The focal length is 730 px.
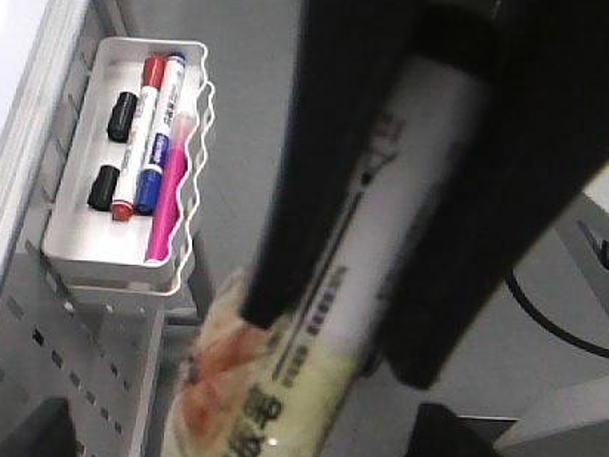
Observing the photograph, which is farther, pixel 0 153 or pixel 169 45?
pixel 169 45

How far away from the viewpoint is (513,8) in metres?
0.104

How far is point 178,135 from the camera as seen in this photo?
0.531 m

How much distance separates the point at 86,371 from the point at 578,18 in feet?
1.756

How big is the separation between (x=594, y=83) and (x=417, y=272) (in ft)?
0.109

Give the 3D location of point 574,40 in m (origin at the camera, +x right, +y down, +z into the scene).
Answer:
(0.032, -0.023, 0.092)

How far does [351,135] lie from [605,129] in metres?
0.031

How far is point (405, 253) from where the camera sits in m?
0.107

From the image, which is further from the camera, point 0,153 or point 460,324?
point 0,153

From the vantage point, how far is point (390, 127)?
0.103m

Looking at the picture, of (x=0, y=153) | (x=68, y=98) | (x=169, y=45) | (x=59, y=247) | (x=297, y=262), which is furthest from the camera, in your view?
(x=169, y=45)

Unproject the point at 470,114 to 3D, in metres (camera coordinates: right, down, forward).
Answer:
(0.023, -0.016, 0.104)

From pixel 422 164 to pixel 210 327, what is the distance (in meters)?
0.051

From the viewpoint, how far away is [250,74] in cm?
148.4

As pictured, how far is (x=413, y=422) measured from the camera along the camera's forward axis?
10.8 centimetres

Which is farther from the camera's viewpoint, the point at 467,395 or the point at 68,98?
the point at 467,395

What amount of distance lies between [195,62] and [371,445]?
2.480 feet

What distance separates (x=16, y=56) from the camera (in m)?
0.346

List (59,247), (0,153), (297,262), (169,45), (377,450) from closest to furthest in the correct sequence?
(297,262), (0,153), (59,247), (169,45), (377,450)

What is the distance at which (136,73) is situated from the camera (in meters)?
0.569

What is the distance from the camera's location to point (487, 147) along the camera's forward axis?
0.331ft

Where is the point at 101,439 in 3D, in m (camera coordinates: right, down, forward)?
(-0.174, 0.181, 0.610)
